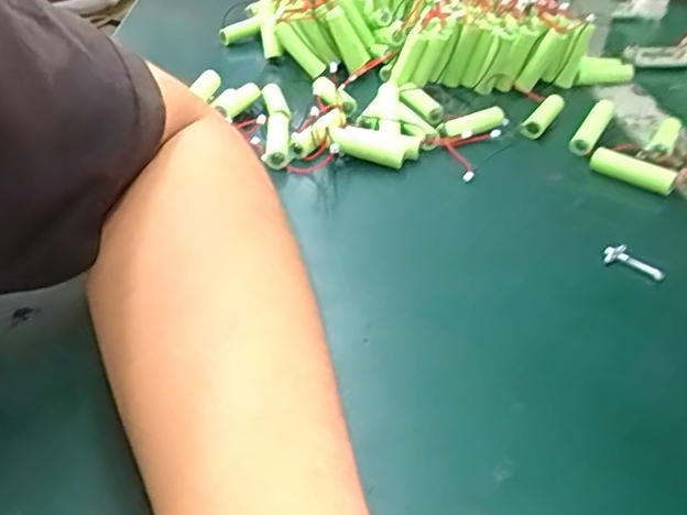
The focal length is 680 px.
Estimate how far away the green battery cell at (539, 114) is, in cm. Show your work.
Edge pixels: (562, 96), (524, 136)
True span ≈ 4.0 cm
Span in the image = √((562 - 524)² + (136 - 96)²) = 55 px
Distance = focal length × true span / span in the image = 680 × 4.0 / 55 = 49.5 cm
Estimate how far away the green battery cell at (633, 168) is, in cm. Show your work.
Edge pixels: (590, 157), (674, 185)
True span ≈ 5.6 cm
Span in the image = √((674 - 590)² + (185 - 157)²) = 89 px
Distance = focal length × true span / span in the image = 680 × 5.6 / 89 = 42.8 cm
